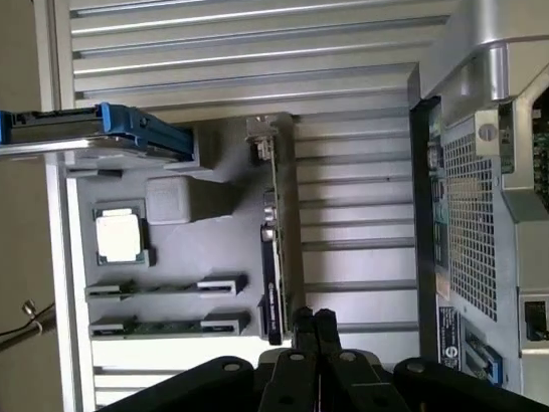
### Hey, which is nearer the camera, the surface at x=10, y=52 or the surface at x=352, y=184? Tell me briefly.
It looks like the surface at x=352, y=184 is nearer.

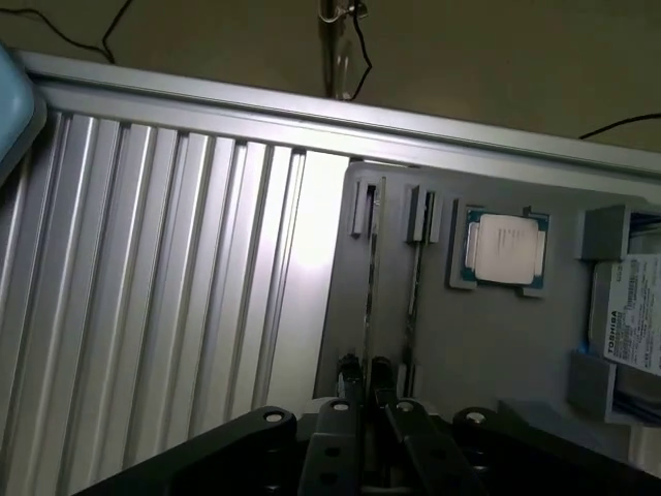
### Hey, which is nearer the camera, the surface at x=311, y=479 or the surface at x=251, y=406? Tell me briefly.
It looks like the surface at x=311, y=479 is nearer.

